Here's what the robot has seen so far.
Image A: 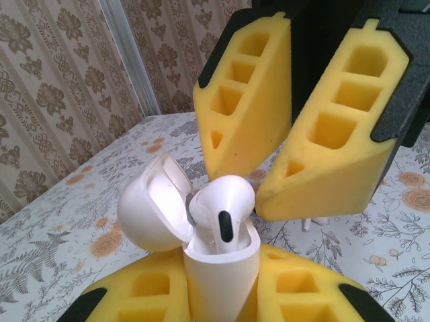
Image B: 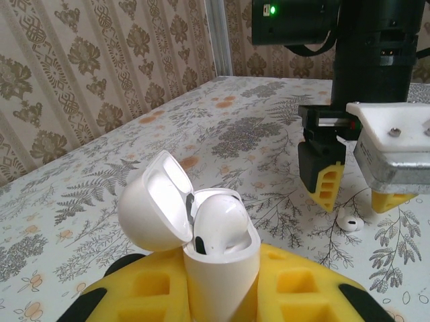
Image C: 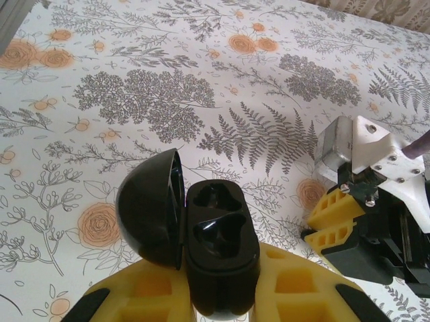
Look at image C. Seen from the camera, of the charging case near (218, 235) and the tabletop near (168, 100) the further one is the tabletop.
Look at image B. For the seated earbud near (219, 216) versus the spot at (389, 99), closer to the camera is the seated earbud near (219, 216).
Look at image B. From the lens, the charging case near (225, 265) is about 6 centimetres away.
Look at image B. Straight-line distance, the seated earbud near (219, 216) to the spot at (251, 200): 25 centimetres.
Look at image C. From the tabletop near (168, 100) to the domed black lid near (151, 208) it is 26 centimetres.
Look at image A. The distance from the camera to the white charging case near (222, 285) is 6 centimetres.
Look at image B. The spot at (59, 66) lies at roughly 49 centimetres from the camera.
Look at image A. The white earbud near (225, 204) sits 7 centimetres from the camera.
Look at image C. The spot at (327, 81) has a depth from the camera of 39 centimetres.
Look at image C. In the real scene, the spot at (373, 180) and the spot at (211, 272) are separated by 12 centimetres, point to point.
